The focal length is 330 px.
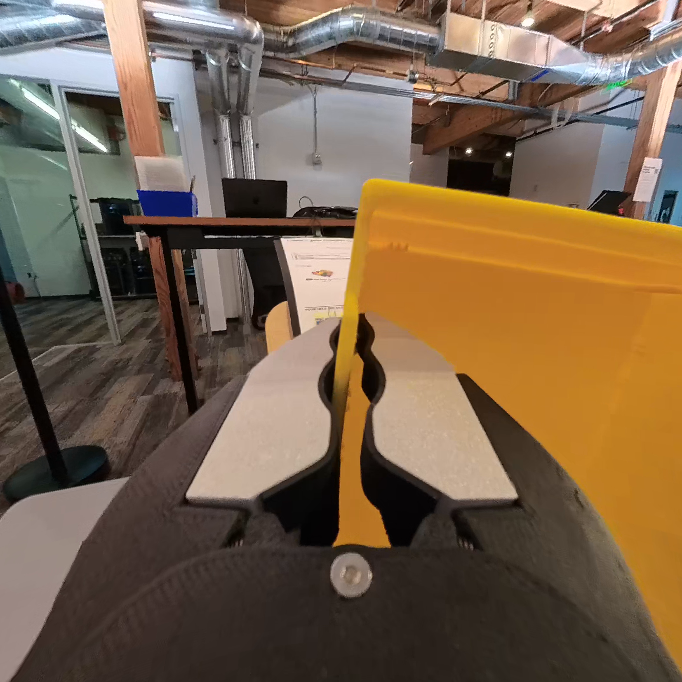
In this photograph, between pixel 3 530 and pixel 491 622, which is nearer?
pixel 491 622

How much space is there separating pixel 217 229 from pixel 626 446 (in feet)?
5.60

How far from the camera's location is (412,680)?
39 mm

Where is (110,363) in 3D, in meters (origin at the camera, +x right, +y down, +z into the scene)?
(-2.110, 0.204, 3.151)

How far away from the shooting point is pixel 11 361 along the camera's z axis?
3.23 meters

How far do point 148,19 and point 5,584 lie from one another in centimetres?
310.6

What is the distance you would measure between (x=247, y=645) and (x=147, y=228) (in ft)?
5.95

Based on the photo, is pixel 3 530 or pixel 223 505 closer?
pixel 223 505

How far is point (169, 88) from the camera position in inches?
127.71

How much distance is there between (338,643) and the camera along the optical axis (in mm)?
42

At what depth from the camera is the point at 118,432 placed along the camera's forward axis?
2022 mm

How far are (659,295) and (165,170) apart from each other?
166.6cm

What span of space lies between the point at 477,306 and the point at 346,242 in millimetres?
549

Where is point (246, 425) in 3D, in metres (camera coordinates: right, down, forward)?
(-0.022, 0.020, 0.079)

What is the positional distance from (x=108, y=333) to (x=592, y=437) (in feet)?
16.05

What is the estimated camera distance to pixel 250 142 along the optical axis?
390.8 cm

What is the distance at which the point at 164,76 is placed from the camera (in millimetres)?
3211

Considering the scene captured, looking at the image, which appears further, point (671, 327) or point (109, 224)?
point (109, 224)

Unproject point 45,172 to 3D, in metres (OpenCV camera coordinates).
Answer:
(-2.657, -1.522, 3.130)

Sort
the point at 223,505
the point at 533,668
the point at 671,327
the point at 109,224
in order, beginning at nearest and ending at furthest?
the point at 533,668 → the point at 223,505 → the point at 671,327 → the point at 109,224

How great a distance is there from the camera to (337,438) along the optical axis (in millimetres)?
75

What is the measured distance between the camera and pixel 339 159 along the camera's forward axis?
4.43m

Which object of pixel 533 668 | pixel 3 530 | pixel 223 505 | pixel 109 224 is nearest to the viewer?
pixel 533 668
